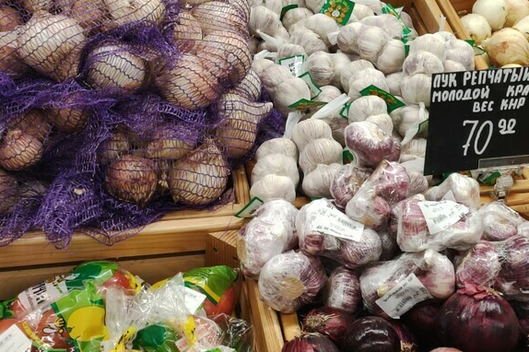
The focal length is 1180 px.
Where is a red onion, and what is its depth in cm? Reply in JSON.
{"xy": [327, 322], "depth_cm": 137.6}
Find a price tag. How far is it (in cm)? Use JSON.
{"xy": [502, 117], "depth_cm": 156.3}
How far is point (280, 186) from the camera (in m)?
1.55
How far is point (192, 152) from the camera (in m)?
1.56
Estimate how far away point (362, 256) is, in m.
1.42
